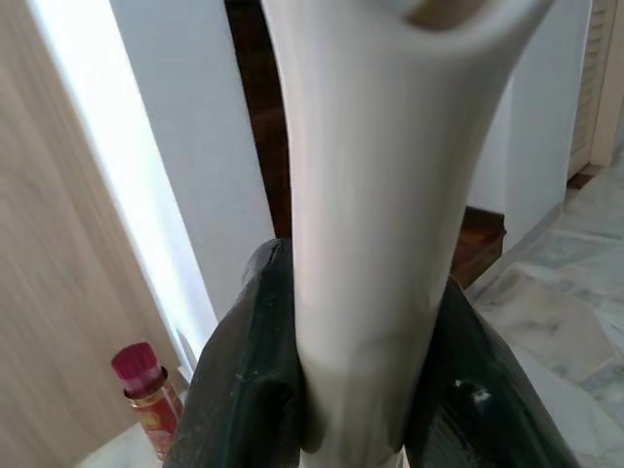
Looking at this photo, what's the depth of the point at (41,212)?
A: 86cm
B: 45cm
A: 86cm
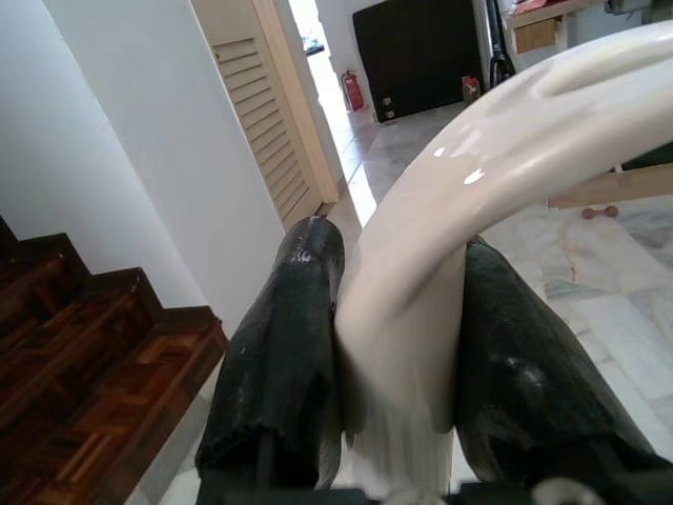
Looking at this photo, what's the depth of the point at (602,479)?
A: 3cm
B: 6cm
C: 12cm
B: 6cm
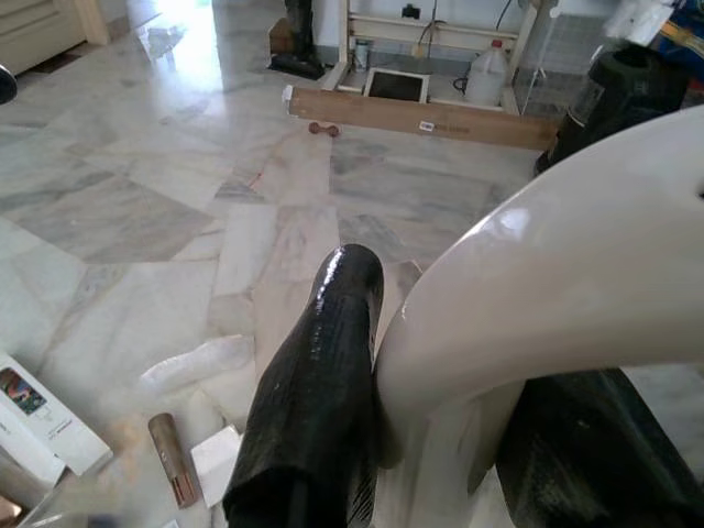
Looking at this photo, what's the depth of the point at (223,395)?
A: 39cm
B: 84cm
B: 84cm
